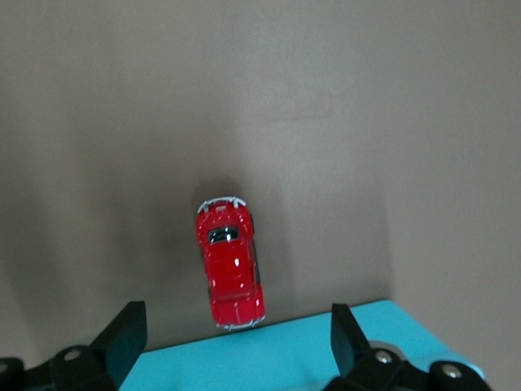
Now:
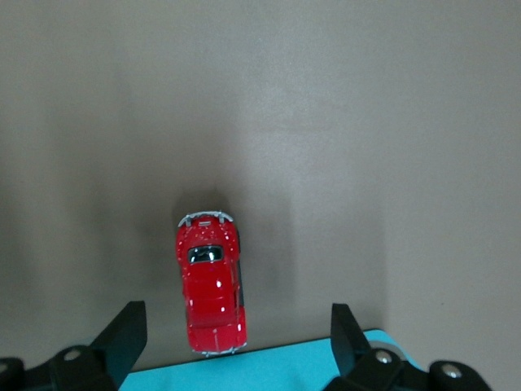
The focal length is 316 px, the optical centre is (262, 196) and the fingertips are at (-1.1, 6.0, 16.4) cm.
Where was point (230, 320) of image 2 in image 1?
[249, 295]
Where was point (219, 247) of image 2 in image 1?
[235, 228]
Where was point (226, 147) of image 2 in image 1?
[236, 138]
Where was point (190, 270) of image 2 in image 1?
[211, 250]
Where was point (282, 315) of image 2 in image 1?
[295, 290]
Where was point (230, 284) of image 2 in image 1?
[247, 262]
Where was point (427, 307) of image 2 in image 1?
[431, 276]
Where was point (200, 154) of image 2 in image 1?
[213, 146]
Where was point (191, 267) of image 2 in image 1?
[211, 247]
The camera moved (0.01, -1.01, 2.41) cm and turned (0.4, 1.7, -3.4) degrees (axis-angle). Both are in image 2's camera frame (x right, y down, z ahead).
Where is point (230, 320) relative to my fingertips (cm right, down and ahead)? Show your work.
Match in image 1: (249, 295)
Lens distortion: small
With the camera's turn undone = (249, 295) rotated by (-0.4, -1.7, 3.4) degrees = (234, 296)
Shift in y = 296 - 320 = -24 px
Pixels from centre = 296 - 196 = 100 px
Depth = (focal length × move down - pixels from centre × move ahead) / shift = (316 × (-1.01) - 100 × 2.41) / (-24) = (-319.16 - 241) / (-24) = -560.16 / (-24) = 23.3 cm
Right of the camera = (x - centre x) × depth / focal length = (230 - 262) × 23.3 / 316 = -2.4 cm
Down from the camera = (y - centre y) × depth / focal length = (320 - 196) × 23.3 / 316 = 9.1 cm
Offset = (right, down, depth) - fingertips = (-2.4, 9.1, 23.3) - (-1.1, 6.0, 16.4) = (-1.3, 3.1, 6.9) cm
Between the fingers? no
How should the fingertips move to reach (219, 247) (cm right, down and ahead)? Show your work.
Match in image 1: (235, 228)
Lens distortion: small
With the camera's turn undone = (235, 228) rotated by (-0.4, -1.7, 3.4) degrees = (224, 228)
Shift in y = 228 - 247 = -19 px
Pixels from centre = 228 - 196 = 32 px
Depth = (focal length × move down - pixels from centre × move ahead) / shift = (316 × (-1.01) - 32 × 2.41) / (-19) = (-319.16 - 77.12) / (-19) = -396.28 / (-19) = 20.9 cm
Right of the camera = (x - centre x) × depth / focal length = (219 - 262) × 20.9 / 316 = -2.8 cm
Down from the camera = (y - centre y) × depth / focal length = (247 - 196) × 20.9 / 316 = 3.4 cm
Offset = (right, down, depth) - fingertips = (-2.8, 3.4, 20.9) - (-1.1, 6.0, 16.4) = (-1.7, -2.6, 4.5) cm
Between the fingers? no
